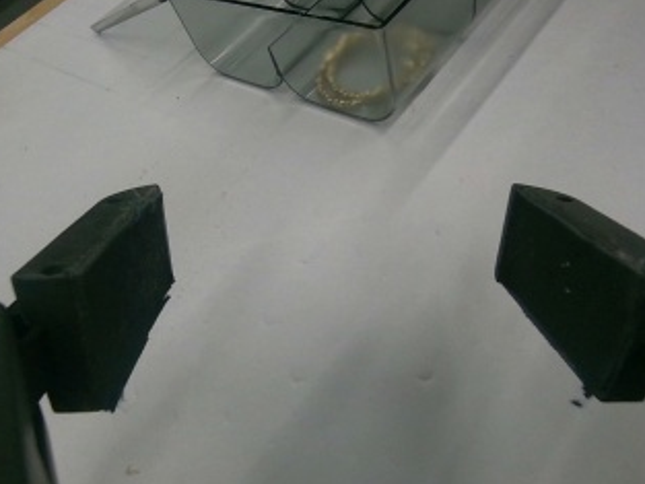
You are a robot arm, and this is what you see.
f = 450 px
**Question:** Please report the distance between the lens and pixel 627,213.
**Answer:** approx. 13.5 cm

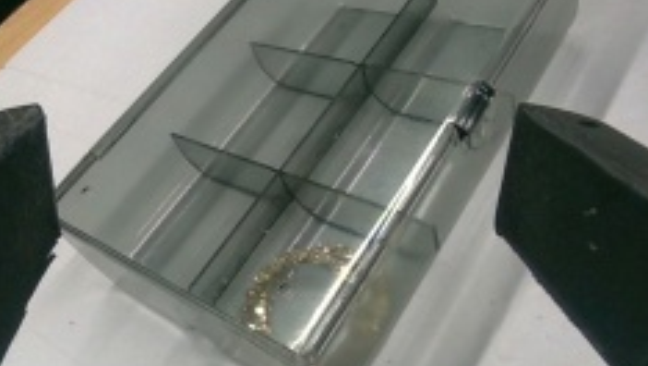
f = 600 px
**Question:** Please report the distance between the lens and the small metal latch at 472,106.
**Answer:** approx. 18.4 cm

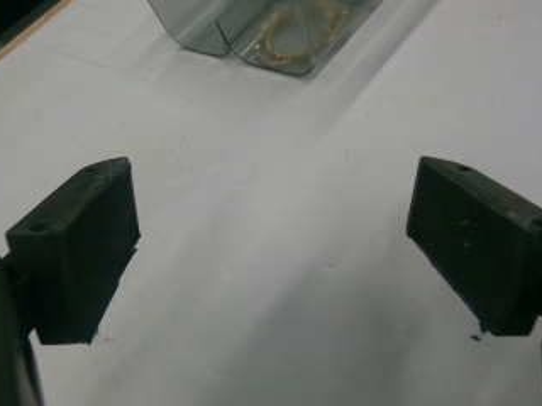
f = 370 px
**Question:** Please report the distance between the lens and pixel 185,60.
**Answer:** approx. 23.3 cm

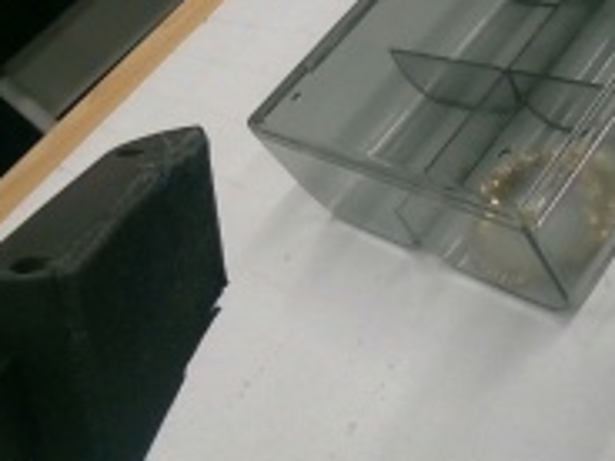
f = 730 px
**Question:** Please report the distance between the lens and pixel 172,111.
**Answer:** approx. 40.3 cm

